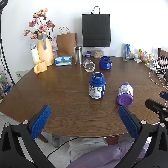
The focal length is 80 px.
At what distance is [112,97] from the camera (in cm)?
31.8

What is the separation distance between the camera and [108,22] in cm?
50.2

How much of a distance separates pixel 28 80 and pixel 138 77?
2.470 ft

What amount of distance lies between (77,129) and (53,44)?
30.01 inches

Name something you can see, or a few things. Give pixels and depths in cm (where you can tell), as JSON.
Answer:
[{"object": "upright blue bottle", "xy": [97, 87], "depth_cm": 27.8}, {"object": "purple bottle", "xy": [125, 94], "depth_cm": 24.8}, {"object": "clear glass jar", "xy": [89, 65]}, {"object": "yellow mug", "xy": [40, 66], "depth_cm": 52.0}, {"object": "brown table", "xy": [59, 90], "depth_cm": 37.1}]

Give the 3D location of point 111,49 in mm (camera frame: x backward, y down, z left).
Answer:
(-769, -374, -297)

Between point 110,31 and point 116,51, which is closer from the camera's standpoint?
point 110,31

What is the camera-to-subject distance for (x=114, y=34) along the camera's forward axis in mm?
665

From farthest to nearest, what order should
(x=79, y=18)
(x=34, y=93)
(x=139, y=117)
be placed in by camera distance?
(x=79, y=18), (x=34, y=93), (x=139, y=117)

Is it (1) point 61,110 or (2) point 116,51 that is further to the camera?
(2) point 116,51

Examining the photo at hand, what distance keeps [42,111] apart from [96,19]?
2.417 feet

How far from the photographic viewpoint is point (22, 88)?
390mm

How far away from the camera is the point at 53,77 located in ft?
1.560

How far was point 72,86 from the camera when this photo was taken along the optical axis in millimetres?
390

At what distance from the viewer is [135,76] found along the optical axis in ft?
1.501

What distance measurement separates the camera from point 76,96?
1.104 feet

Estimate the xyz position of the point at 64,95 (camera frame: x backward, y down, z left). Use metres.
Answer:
(-0.343, 0.051, 0.088)

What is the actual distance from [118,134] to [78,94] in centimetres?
23.0
